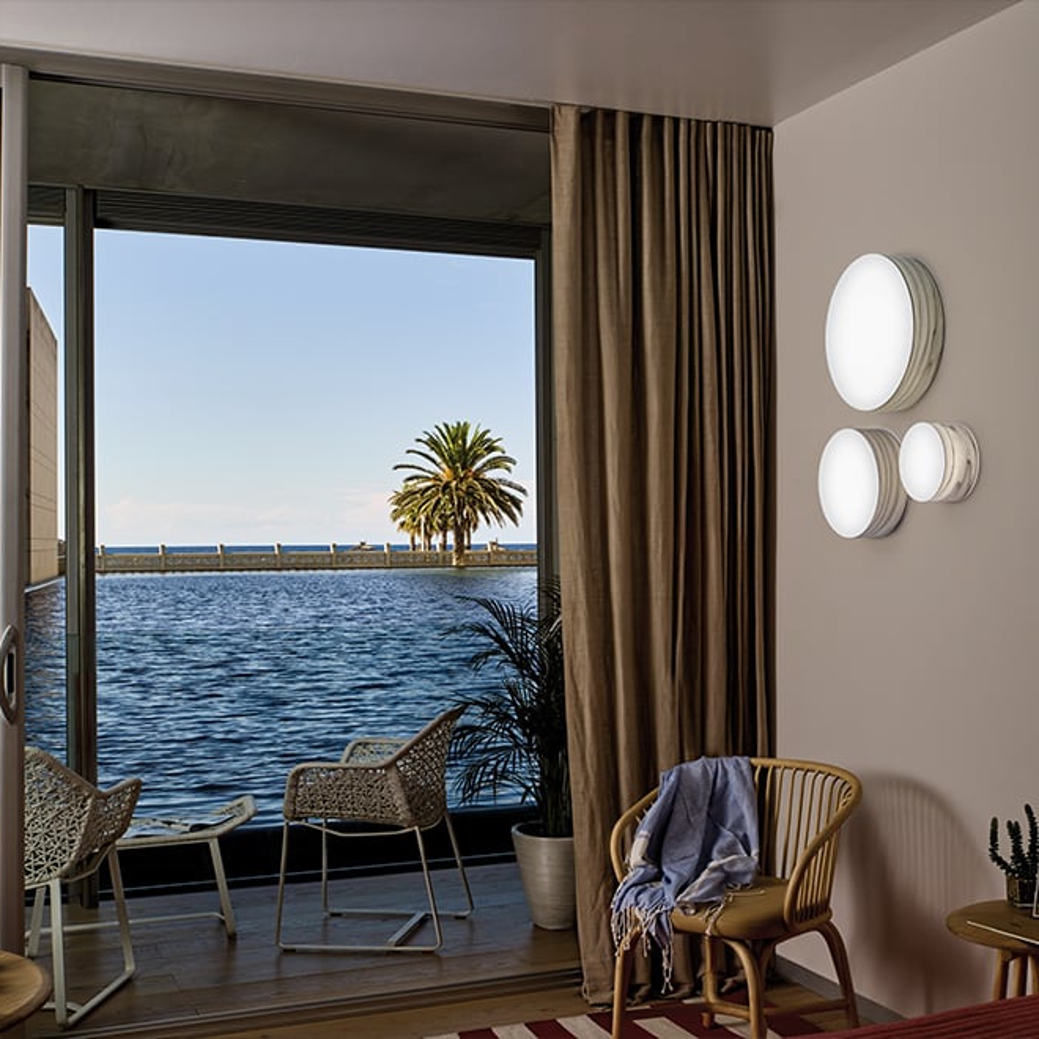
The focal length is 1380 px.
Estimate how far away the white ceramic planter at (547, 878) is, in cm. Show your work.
Endpoints: (538, 828), (544, 930)
True size ~ 35.8 cm
Size in the image = sqrt((544 - 538)**2 + (930 - 828)**2) = 102 px
Distance from the camera = focal length * true size / size in the image = 1380 * 35.8 / 102 = 484.4 cm
